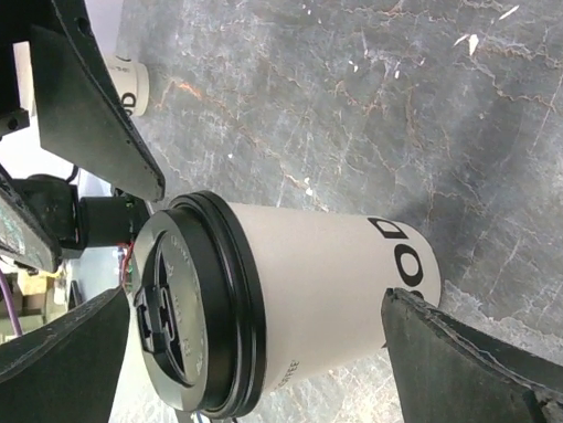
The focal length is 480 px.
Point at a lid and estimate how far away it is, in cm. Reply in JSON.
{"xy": [194, 275], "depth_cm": 16.1}
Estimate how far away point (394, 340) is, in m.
0.135
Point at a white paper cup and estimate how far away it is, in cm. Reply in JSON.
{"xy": [263, 281], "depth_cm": 16.3}
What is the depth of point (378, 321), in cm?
19.5
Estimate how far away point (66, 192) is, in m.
0.519
